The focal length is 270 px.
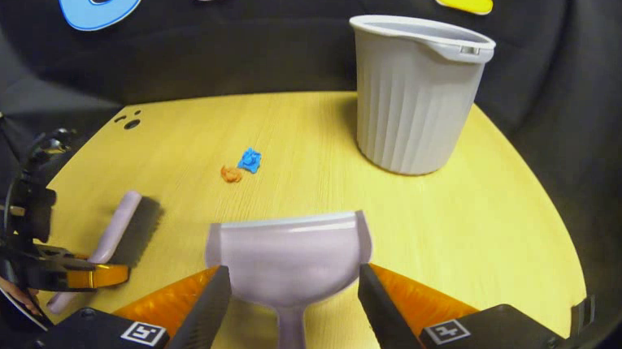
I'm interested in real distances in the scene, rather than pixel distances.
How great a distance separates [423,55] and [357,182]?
242 mm

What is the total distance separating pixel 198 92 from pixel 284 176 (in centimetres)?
39.5

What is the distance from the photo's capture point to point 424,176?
421mm

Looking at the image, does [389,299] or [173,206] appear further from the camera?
[173,206]

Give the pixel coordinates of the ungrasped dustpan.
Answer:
[289,261]

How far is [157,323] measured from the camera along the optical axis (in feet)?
0.247

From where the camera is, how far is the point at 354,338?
23.2 centimetres

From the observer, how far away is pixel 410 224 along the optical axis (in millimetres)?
353

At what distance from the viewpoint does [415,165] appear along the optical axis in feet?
1.279

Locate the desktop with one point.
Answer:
(504,241)

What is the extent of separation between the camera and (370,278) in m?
0.129

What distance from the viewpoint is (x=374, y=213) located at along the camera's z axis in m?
0.372

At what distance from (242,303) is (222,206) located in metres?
0.181

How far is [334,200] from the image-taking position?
1.299ft

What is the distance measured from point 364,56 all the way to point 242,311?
1.235 feet

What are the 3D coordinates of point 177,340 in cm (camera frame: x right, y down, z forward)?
(-4.5, 6.6, 6.7)

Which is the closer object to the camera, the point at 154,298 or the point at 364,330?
the point at 154,298

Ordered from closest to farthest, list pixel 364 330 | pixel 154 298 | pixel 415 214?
pixel 154 298, pixel 364 330, pixel 415 214

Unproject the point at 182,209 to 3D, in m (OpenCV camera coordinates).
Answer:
(-0.200, 0.063, 0.383)
